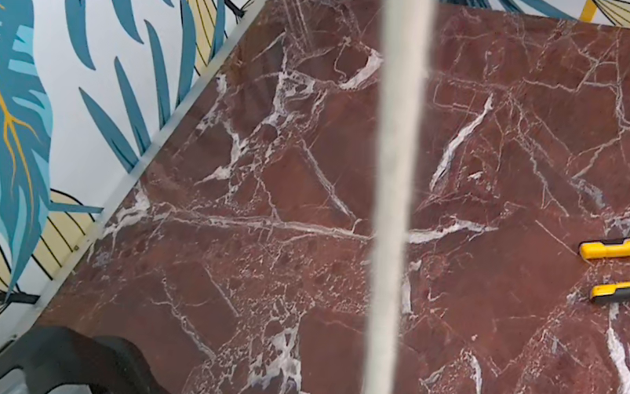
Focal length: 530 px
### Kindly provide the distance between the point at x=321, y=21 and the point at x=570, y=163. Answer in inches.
14.3 inches

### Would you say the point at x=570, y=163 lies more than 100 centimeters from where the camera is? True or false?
false

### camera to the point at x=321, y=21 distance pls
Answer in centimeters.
69.7 centimeters

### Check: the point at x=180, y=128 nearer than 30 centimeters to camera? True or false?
false

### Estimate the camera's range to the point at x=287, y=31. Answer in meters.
0.703 meters

